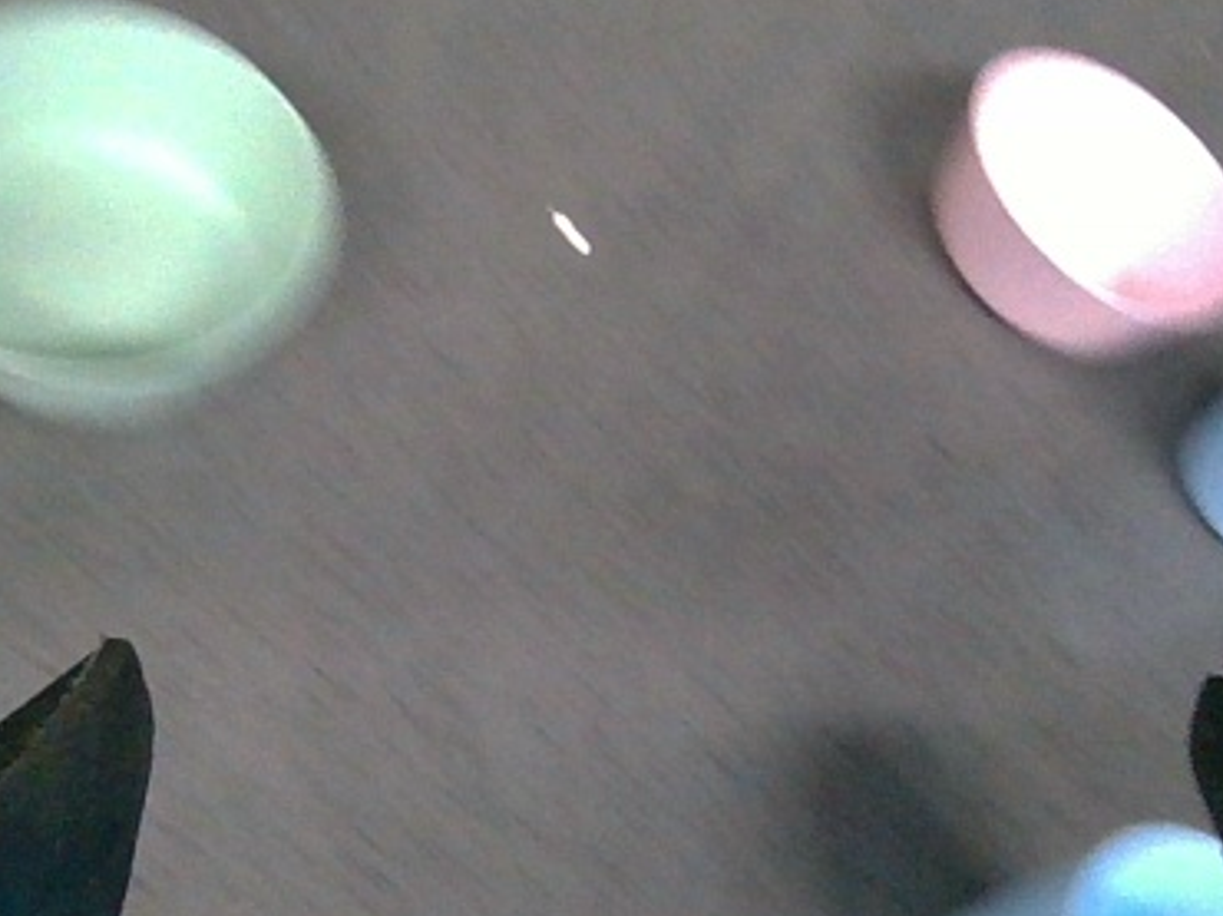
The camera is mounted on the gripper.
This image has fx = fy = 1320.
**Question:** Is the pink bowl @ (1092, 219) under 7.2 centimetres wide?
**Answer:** No.

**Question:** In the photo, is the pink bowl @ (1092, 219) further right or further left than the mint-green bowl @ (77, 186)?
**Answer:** right

